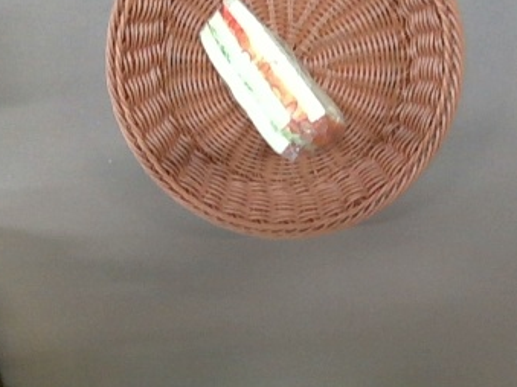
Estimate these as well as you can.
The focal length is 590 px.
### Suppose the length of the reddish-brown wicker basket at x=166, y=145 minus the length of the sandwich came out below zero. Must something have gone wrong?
Yes

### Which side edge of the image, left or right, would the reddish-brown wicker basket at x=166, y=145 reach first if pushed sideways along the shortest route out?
Left

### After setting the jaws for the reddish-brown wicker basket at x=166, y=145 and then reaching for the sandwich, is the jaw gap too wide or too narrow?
Too wide

